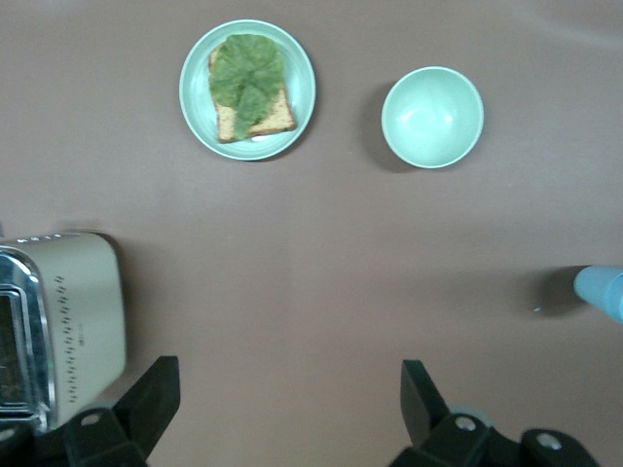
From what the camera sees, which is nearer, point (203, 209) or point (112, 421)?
point (112, 421)

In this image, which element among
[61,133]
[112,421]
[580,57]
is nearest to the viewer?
[112,421]

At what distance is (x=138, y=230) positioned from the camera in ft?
1.98

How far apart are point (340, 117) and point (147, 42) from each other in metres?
0.31

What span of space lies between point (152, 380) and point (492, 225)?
558 mm

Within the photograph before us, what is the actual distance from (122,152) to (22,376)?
1.099 ft

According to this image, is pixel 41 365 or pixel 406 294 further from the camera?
pixel 406 294

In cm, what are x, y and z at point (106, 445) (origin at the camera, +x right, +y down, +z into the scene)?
(-5.0, 5.0, 9.0)

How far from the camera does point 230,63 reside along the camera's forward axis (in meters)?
0.54

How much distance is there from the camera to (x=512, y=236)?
57.5 centimetres

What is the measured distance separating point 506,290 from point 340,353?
0.28 meters

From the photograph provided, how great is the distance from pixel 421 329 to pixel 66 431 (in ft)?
1.84

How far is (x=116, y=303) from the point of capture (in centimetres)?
58.2

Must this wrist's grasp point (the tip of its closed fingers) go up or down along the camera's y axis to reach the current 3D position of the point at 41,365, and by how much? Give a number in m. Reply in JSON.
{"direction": "down", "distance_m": 0.091}

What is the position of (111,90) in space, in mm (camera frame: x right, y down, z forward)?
(-314, -227, 578)

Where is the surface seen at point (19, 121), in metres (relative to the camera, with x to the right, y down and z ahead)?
(-0.465, -0.184, 0.590)

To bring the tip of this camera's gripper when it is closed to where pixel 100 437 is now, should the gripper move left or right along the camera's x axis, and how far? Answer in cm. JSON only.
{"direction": "left", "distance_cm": 4.5}

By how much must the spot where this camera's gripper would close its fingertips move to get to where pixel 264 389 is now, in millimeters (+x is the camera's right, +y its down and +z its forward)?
(-73, 190, 459)

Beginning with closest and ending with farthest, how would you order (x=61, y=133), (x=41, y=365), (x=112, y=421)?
(x=112, y=421), (x=41, y=365), (x=61, y=133)

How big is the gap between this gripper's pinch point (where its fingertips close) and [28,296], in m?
0.42

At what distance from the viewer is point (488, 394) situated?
23.86 inches

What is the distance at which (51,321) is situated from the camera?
44.8 centimetres

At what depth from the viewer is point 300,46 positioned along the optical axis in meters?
0.56

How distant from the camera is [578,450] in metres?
0.09

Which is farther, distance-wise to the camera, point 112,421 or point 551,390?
point 551,390

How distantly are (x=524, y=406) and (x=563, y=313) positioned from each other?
16.3 centimetres

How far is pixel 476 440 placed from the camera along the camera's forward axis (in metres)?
0.10
